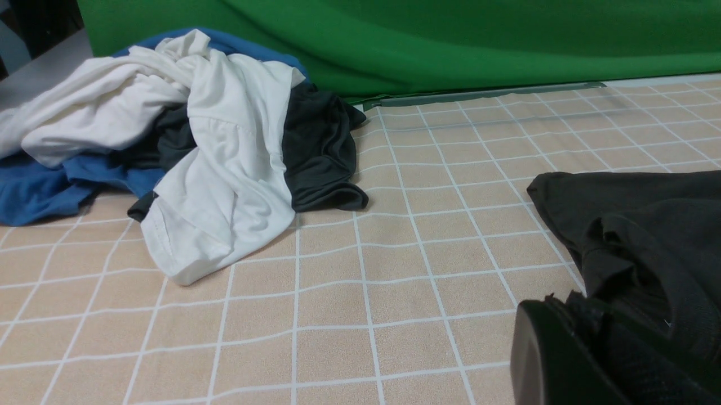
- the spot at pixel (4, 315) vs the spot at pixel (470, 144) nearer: The spot at pixel (4, 315).
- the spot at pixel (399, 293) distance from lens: 34.1 centimeters.
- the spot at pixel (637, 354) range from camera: 9.1 centimeters.
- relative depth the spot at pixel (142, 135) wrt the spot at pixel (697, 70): -15.0 centimeters.
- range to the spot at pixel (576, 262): 35.6 centimeters.
